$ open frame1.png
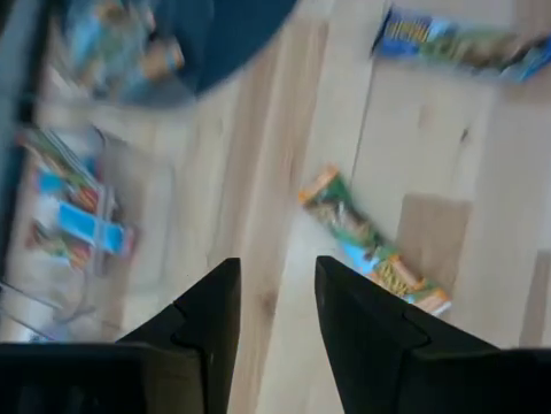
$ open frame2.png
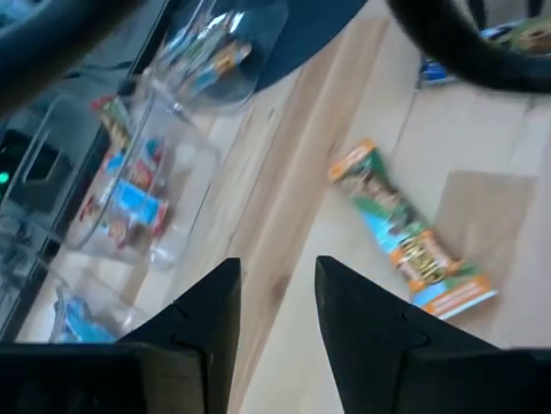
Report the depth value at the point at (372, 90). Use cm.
32.3
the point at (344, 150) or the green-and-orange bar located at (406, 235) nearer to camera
green-and-orange bar located at (406, 235)
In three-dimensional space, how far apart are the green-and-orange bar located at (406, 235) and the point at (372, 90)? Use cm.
14.2
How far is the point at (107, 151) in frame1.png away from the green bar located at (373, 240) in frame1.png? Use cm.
32.1
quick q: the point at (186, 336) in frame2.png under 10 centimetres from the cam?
yes
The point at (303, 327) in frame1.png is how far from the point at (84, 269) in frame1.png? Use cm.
26.7
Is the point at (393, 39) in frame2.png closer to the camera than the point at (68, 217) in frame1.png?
yes
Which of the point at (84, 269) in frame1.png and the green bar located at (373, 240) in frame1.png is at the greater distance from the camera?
point at (84, 269) in frame1.png
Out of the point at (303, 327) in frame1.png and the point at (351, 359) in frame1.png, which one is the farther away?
point at (303, 327) in frame1.png
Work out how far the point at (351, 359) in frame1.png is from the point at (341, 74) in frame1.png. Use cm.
29.4
